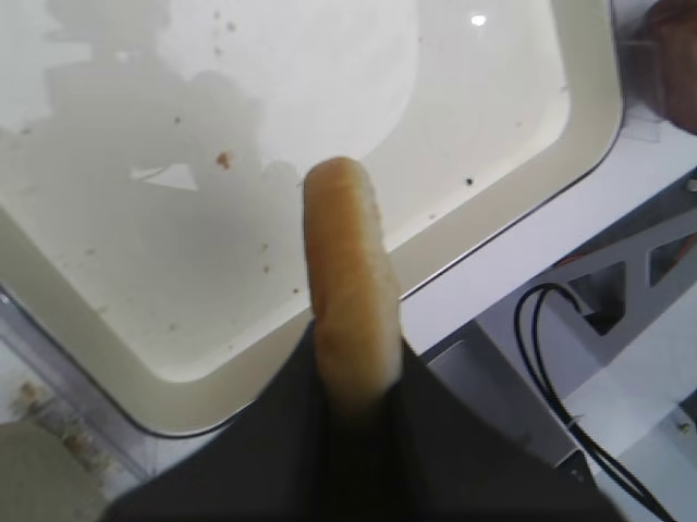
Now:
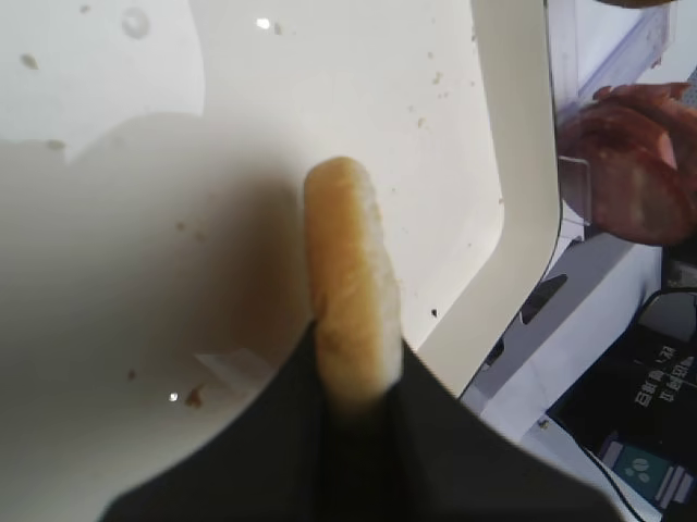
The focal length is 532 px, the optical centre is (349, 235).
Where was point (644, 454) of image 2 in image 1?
out of view
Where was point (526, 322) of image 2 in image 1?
[655, 285]
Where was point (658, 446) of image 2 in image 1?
out of view
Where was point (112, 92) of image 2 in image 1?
out of view
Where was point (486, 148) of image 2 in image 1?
[542, 25]
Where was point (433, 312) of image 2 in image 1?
[469, 181]
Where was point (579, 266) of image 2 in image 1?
out of view
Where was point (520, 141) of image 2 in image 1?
[574, 16]
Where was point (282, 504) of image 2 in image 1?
on the gripper
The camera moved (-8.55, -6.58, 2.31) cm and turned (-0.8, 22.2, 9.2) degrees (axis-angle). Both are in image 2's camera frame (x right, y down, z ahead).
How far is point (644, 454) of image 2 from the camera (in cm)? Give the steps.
Match in image 1: out of view, so can't triangulate
Estimated depth ≈ 246.2 cm
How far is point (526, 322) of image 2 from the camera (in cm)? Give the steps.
Match in image 1: (655, 285)
Lens distortion: small
With the camera's turn undone = (655, 285) rotated by (0.8, -22.2, -9.2) degrees = (424, 244)
Disparity in x = 424 - 526 = -102 px
Pixels from centre = 424 - 349 = 75 px
Depth = (focal length * move right - pixels from centre * move ahead) / disparity = (532 * (-8.55) - 75 * 2.31) / (-102) = (-4548.6 - 173.25) / (-102) = -4721.85 / (-102) = 46.3 cm
